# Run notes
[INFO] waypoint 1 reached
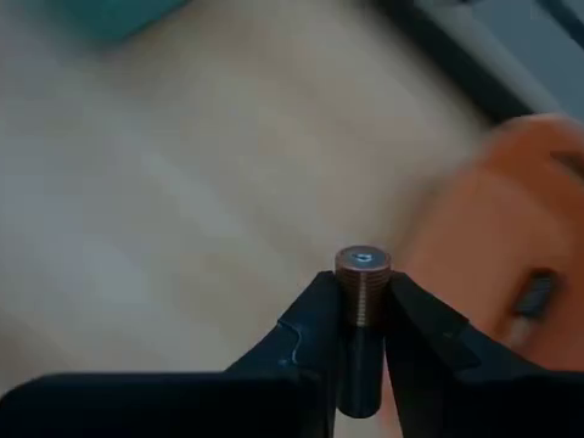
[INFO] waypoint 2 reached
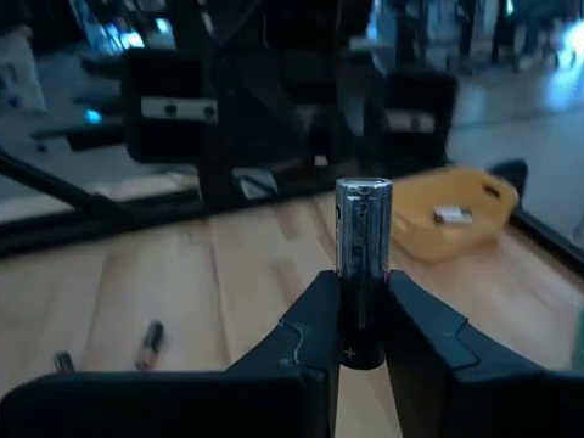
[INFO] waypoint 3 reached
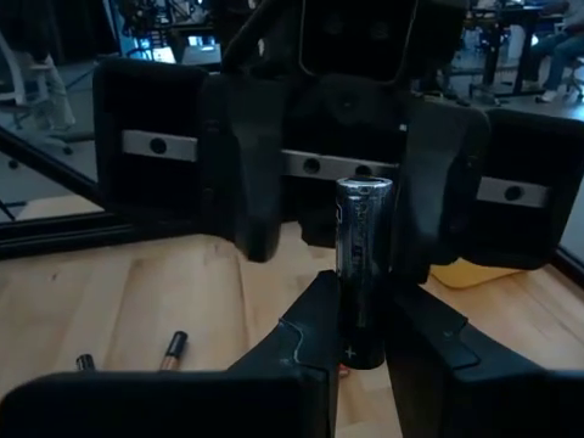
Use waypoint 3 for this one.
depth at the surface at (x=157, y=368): 37.9 centimetres
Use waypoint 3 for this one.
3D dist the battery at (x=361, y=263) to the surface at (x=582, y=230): 250.8 centimetres
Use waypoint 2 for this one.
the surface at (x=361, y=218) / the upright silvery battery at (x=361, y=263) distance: 1.1 centimetres
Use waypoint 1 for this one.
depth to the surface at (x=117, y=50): 21.2 centimetres
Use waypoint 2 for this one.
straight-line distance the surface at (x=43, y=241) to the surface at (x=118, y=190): 14.9 centimetres
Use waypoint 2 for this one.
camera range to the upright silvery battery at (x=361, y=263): 9.3 centimetres
